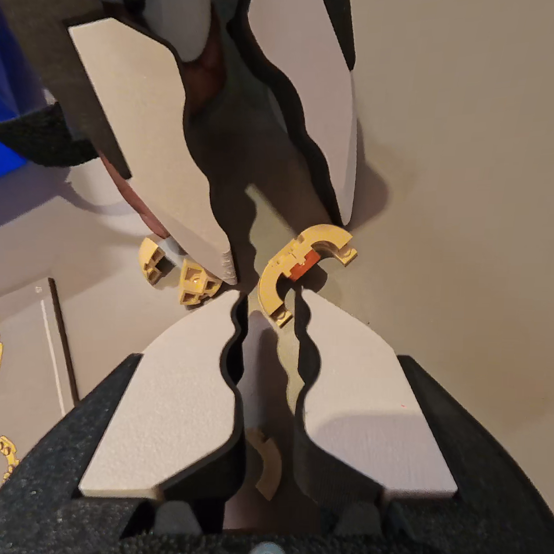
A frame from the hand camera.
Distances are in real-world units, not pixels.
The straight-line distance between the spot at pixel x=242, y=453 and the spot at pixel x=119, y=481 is 2.6 cm.
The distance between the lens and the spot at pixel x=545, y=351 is 13.6 cm.
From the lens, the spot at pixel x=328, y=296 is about 15.6 cm away.
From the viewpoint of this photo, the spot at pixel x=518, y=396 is 13.2 cm away.
